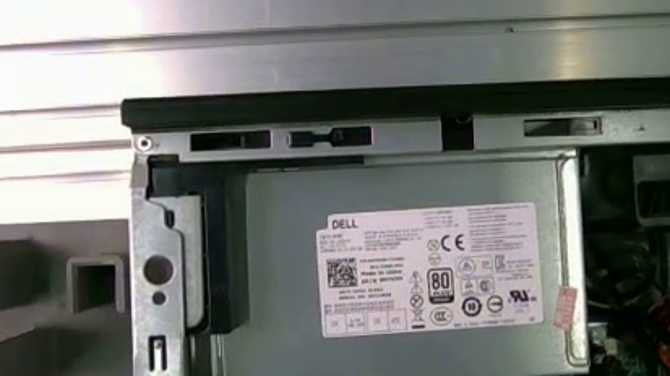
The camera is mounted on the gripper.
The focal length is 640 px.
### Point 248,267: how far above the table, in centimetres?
Around 15.6cm

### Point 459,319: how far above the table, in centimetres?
Around 15.5cm

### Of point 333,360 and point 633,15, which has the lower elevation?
Point 633,15

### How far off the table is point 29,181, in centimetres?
Around 0.0cm

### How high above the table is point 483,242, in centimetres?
Around 15.6cm

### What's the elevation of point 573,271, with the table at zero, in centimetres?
Around 15.6cm

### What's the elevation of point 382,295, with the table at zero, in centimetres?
Around 15.6cm

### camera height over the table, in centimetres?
Around 37.9cm

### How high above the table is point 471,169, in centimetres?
Around 15.7cm

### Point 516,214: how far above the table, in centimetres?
Around 15.7cm

